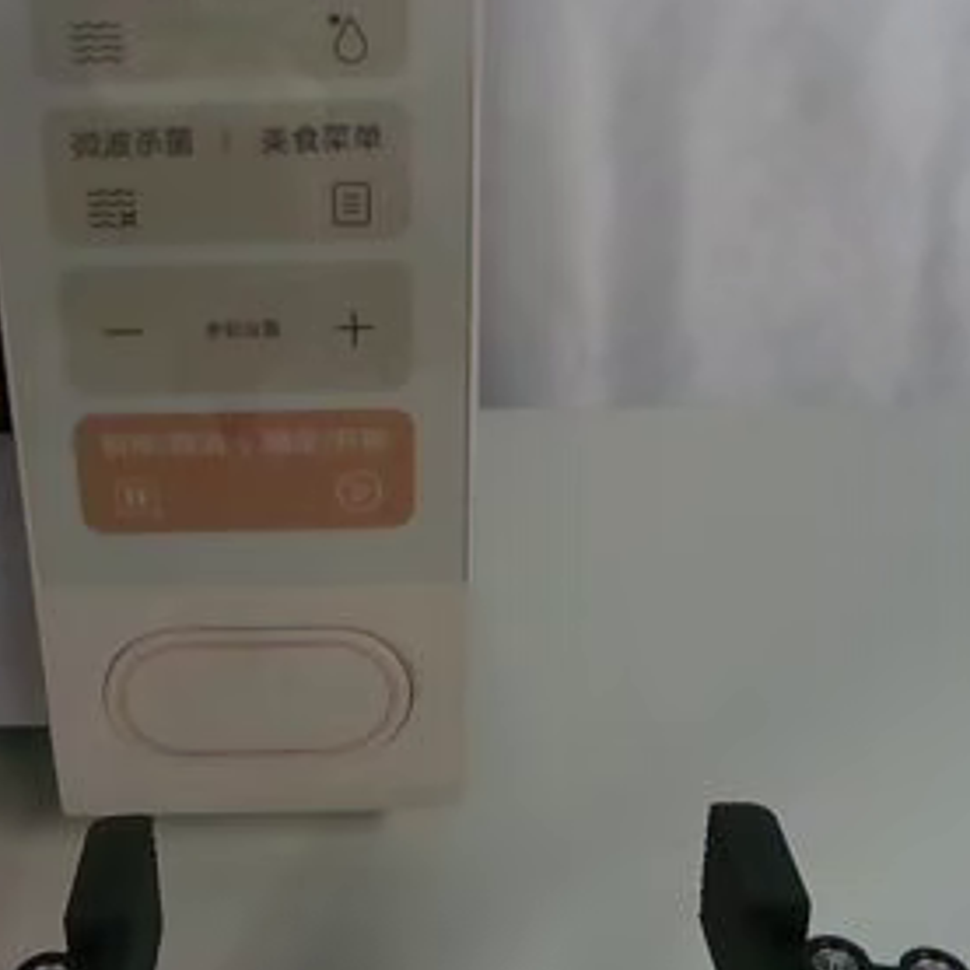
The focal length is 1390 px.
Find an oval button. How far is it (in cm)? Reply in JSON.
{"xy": [260, 698], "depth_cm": 26.2}
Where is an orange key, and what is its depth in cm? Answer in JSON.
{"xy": [246, 474], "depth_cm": 24.4}
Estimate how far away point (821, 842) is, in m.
0.283
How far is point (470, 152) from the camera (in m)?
0.224
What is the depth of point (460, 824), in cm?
28.8
